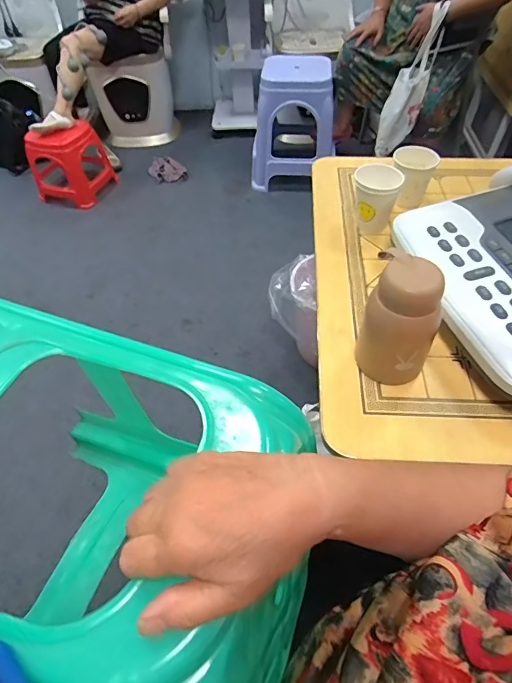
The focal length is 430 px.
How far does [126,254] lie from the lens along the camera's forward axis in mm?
1682

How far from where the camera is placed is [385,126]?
1609mm

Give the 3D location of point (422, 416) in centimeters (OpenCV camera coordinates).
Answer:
(17.8, 7.9, 45.1)

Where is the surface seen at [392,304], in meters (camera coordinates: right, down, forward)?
(0.130, -0.035, 0.401)

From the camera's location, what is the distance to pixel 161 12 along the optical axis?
5.858 feet

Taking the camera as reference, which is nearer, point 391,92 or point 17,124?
point 391,92

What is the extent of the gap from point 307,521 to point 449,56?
1681mm

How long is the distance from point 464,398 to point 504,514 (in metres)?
0.209

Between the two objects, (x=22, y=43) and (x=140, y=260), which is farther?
(x=22, y=43)

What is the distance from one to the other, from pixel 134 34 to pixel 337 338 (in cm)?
192.9

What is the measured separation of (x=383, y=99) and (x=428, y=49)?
0.261m

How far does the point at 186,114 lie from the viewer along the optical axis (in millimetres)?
2452

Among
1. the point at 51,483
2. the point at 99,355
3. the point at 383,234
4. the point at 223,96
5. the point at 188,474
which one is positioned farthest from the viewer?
the point at 223,96

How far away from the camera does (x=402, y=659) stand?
0.247m

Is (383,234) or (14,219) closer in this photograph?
(383,234)

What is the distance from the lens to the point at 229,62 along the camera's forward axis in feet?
6.425

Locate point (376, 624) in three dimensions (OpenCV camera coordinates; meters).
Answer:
(0.083, 0.194, 0.297)

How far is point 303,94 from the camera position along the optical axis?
5.327ft

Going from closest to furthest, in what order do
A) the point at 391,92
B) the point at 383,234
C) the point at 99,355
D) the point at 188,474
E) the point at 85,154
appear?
the point at 188,474
the point at 99,355
the point at 383,234
the point at 391,92
the point at 85,154

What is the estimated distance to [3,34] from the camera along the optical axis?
2.027m

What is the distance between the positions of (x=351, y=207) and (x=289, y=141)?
1.673 metres

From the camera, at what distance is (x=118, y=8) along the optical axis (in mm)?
1710

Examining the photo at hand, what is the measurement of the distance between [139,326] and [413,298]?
1255 millimetres
